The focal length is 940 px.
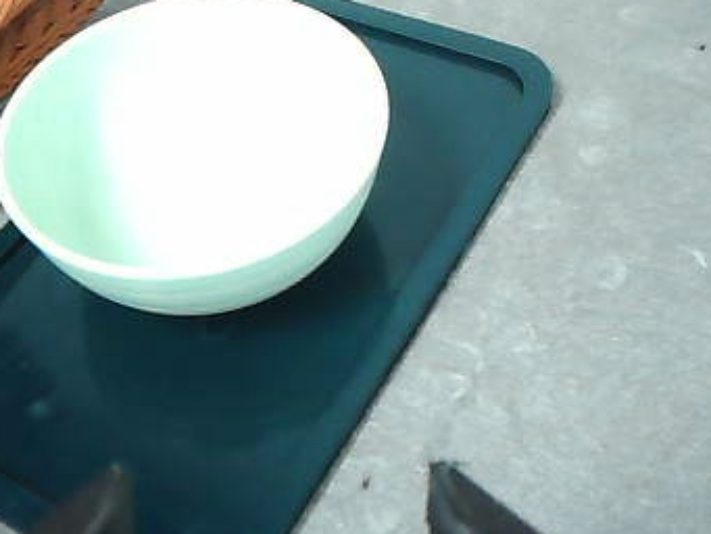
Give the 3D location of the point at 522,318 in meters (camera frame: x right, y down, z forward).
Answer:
(0.058, 0.018, 0.336)

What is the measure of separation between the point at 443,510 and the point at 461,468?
7.75 inches

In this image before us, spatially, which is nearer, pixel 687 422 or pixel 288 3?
pixel 687 422

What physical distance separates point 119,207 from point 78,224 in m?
0.025

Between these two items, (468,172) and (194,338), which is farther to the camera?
(468,172)

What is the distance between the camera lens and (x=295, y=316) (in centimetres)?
33.6

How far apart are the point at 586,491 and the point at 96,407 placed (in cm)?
16.2

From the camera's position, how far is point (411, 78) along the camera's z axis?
16.01 inches

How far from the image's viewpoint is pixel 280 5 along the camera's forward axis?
345mm

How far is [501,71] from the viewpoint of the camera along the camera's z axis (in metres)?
0.403

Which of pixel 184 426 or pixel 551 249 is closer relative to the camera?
pixel 184 426

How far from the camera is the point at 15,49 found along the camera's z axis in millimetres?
406

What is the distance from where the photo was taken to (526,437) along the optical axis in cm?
30.9

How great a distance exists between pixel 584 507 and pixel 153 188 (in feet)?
0.627

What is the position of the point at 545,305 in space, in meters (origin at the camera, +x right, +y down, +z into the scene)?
(0.066, 0.014, 0.338)

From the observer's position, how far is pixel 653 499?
0.295 m

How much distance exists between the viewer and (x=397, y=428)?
1.026 ft

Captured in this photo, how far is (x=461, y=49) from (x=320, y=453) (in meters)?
0.196

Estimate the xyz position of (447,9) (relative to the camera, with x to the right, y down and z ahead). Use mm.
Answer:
(42, -118, 438)

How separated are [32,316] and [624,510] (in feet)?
0.701

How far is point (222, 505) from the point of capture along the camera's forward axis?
0.965ft

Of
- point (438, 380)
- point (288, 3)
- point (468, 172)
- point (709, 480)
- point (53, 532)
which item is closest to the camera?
point (53, 532)

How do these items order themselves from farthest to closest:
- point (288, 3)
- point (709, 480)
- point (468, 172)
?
point (468, 172) → point (288, 3) → point (709, 480)
